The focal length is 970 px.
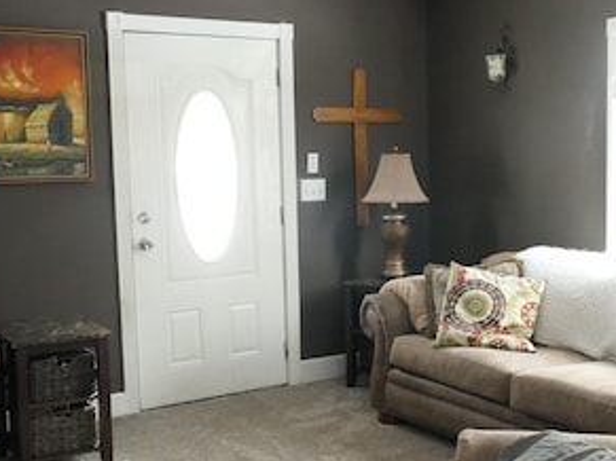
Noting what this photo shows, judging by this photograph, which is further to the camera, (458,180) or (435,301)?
(458,180)

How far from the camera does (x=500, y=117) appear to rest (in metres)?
5.50

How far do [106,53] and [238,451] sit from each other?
209 centimetres

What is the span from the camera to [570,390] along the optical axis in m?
3.80

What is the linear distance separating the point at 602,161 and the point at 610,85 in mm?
382

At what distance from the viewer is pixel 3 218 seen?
4824 millimetres

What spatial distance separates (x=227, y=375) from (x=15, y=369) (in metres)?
1.54

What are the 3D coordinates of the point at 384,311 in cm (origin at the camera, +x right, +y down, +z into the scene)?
(39, 42, 494)

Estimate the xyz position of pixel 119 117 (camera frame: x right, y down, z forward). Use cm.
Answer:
(-95, -58, 505)

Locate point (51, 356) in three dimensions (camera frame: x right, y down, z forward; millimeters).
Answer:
(-1088, 538, 4245)

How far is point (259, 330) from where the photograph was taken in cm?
557

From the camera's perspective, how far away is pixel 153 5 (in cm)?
514

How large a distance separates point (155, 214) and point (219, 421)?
1138 millimetres

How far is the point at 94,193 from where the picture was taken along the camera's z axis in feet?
16.5

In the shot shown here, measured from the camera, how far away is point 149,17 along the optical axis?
5.11m

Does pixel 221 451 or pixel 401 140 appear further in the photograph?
pixel 401 140

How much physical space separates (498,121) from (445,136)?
0.51 metres

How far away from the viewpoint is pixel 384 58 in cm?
590

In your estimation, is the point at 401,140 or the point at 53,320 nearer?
the point at 53,320

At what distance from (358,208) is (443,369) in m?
1.58

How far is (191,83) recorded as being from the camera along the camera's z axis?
5.26 m
